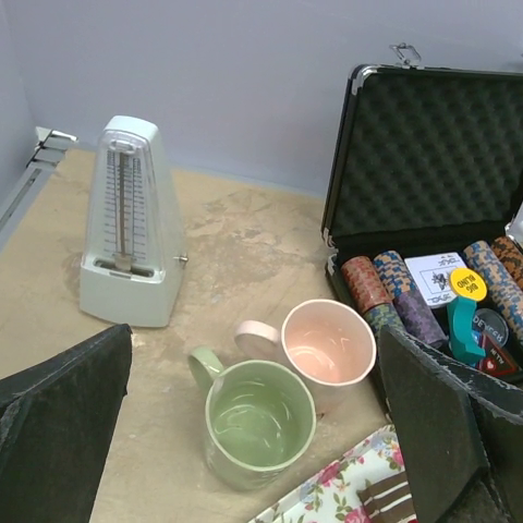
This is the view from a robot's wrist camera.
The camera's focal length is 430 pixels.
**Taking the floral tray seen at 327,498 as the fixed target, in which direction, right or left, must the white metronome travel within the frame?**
right

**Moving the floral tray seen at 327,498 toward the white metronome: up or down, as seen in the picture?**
up

